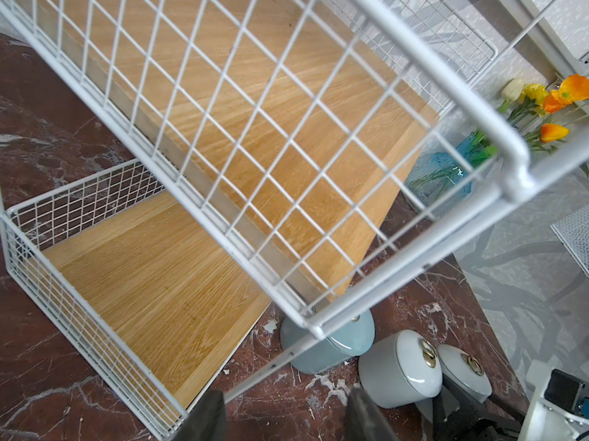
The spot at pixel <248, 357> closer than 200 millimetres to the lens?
Nope.
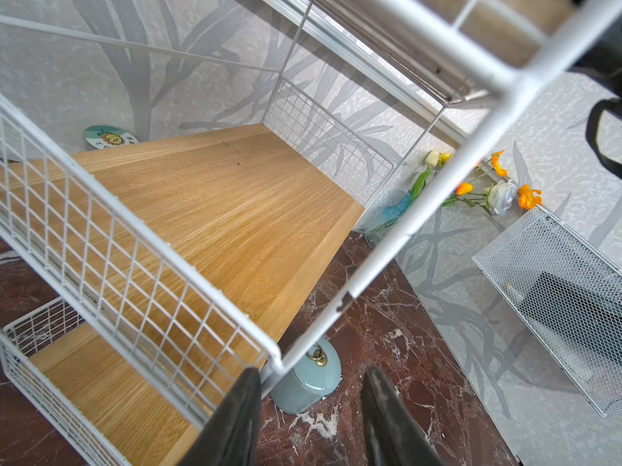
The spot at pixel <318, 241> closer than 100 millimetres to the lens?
Nope.
